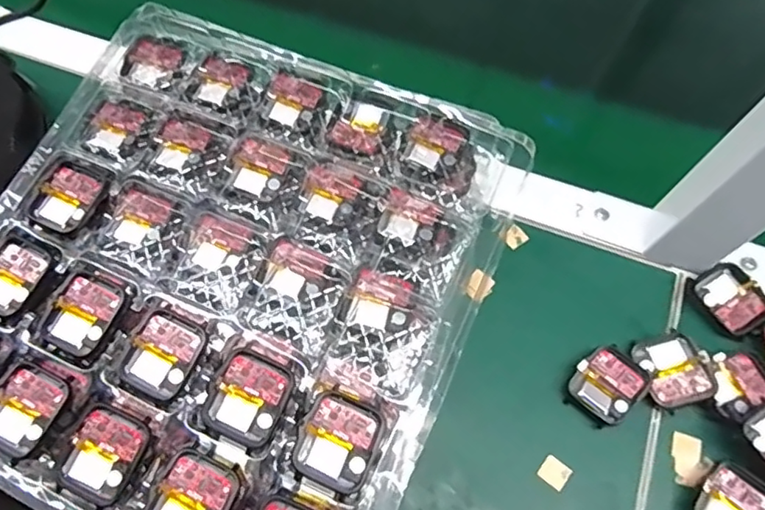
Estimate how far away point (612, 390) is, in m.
0.346
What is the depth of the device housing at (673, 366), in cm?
35.0
